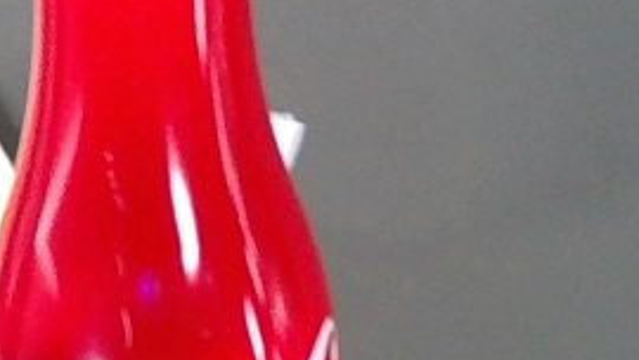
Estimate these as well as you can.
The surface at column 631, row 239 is 0.0in above the table.
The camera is 16.1in above the table.
